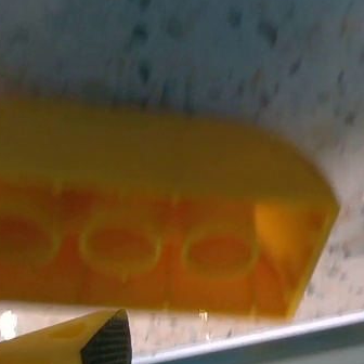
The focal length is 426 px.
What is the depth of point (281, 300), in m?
0.077
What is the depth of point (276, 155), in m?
0.072
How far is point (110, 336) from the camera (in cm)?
8.1
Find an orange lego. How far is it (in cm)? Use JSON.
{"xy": [114, 213], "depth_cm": 6.5}
